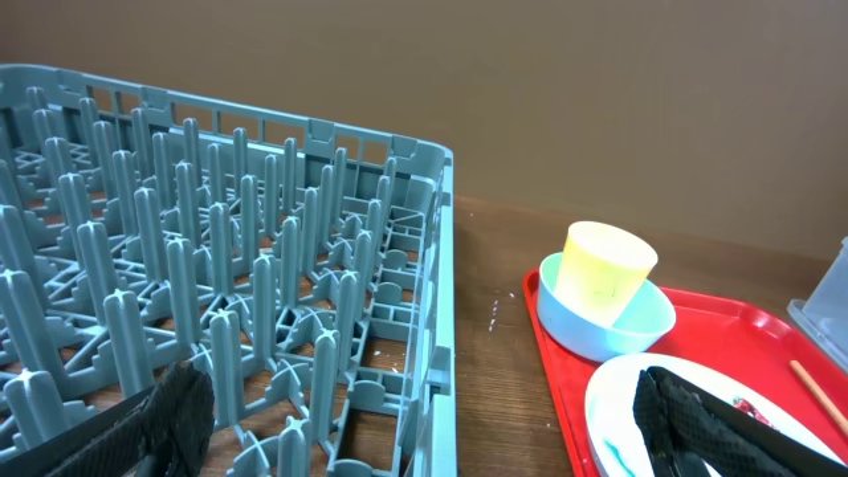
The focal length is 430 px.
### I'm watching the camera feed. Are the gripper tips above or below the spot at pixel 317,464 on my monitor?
Above.

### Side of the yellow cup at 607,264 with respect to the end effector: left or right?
Right.

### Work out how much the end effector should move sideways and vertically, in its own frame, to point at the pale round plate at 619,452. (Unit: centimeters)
12.5cm to the right and 17.0cm down.

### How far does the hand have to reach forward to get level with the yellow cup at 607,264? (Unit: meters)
0.231m.

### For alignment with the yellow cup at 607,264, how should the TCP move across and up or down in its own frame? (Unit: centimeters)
14.7cm to the right and 9.8cm down.

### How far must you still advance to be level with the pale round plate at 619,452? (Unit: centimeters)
11.5cm.

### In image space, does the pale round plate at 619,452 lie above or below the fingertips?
Below.

